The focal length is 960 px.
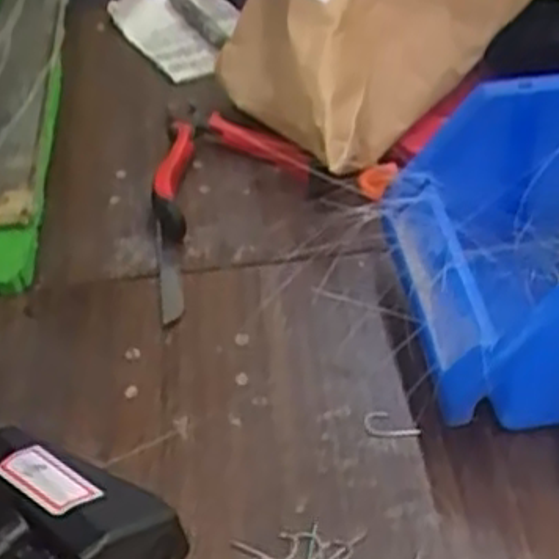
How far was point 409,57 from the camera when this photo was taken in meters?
0.422

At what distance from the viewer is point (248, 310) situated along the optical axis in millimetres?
396

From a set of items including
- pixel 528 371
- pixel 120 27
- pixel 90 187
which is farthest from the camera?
pixel 120 27

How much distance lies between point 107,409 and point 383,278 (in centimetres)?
12.0

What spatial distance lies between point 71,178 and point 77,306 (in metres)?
0.104

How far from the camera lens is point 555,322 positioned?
30.5 centimetres

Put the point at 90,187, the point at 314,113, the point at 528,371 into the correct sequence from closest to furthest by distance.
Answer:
the point at 528,371 → the point at 314,113 → the point at 90,187

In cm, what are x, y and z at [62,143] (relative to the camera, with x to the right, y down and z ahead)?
(-11.8, -7.3, 52.8)

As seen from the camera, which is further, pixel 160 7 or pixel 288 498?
pixel 160 7

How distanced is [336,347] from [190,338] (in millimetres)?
60

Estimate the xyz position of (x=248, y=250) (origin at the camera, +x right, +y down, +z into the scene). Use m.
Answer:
(-0.014, -0.013, 0.443)

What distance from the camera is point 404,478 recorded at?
0.340 m

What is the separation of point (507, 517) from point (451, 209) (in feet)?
0.413

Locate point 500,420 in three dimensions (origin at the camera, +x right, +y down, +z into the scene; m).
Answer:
(0.080, 0.051, 0.346)

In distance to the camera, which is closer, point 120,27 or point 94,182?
point 94,182

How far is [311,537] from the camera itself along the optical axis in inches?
12.61

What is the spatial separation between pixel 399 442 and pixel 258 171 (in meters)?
0.179

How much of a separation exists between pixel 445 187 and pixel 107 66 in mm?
292

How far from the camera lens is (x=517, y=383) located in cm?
33.1

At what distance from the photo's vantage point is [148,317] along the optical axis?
16.17 inches

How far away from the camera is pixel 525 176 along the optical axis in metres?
0.394

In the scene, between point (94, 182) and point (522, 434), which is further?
point (94, 182)

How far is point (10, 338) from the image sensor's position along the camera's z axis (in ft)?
1.324
